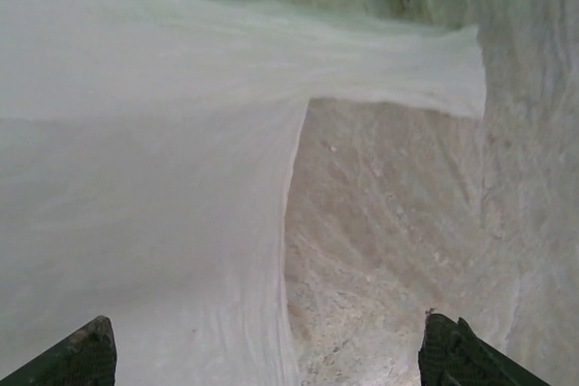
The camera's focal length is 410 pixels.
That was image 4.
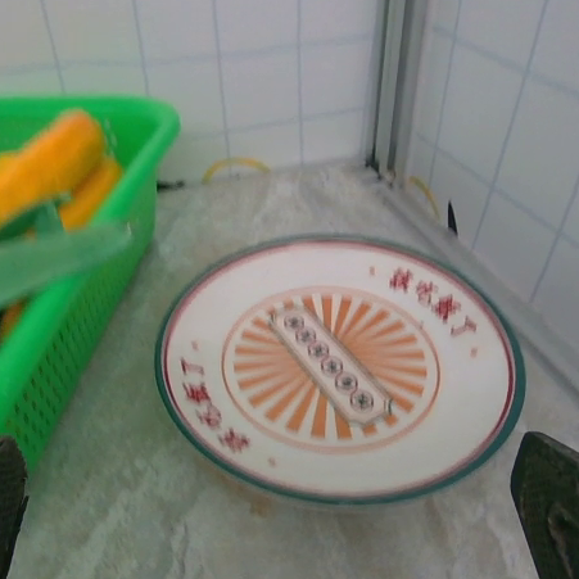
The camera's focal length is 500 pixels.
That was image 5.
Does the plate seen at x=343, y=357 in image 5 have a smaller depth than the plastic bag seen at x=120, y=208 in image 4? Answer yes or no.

No.

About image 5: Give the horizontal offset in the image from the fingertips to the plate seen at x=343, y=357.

Right: 0.046 meters.

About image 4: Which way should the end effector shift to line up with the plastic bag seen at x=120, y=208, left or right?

Left.

